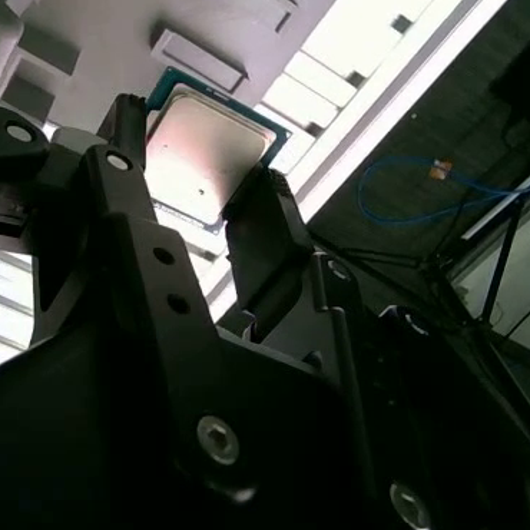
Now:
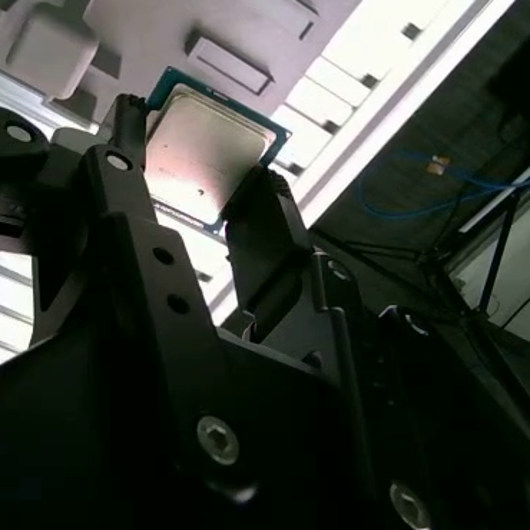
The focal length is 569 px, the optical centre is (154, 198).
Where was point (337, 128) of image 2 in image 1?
[321, 130]
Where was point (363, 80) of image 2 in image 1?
[348, 78]
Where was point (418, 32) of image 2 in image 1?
[409, 25]
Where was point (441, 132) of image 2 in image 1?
[443, 135]
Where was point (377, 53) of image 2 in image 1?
[364, 48]
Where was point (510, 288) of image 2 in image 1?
[514, 296]
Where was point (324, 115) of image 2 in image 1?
[306, 116]
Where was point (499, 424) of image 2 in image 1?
on the gripper
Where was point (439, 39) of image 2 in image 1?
[431, 34]
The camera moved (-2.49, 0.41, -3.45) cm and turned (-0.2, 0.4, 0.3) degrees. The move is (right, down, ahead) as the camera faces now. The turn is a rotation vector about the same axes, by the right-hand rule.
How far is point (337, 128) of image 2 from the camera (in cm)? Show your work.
Same point in image 1: (321, 130)
Lens distortion: small
With the camera's turn undone = (321, 130) rotated by (0.2, -0.4, -0.3) degrees = (316, 127)
Shift in x = 316 − 337 = -21 px
Pixels from centre = 316 − 154 = 162 px
Depth = (focal length × move right − pixels from centre × move ahead) ÷ shift = (569 × (-2.49) − 162 × (-3.45)) ÷ (-21) = (-1416.81 − (-558.9)) ÷ (-21) = -857.91 ÷ (-21) = 40.9 cm
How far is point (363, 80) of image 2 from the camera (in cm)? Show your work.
Same point in image 1: (348, 78)
Lens distortion: small
With the camera's turn undone = (348, 78) rotated by (0.2, -0.4, -0.3) degrees = (343, 75)
Shift in x = 343 − 363 = -20 px
Pixels from centre = 343 − 154 = 189 px
Depth = (focal length × move right − pixels from centre × move ahead) ÷ shift = (569 × (-2.49) − 189 × (-3.45)) ÷ (-20) = (-1416.81 − (-652.05)) ÷ (-20) = -764.76 ÷ (-20) = 38.2 cm
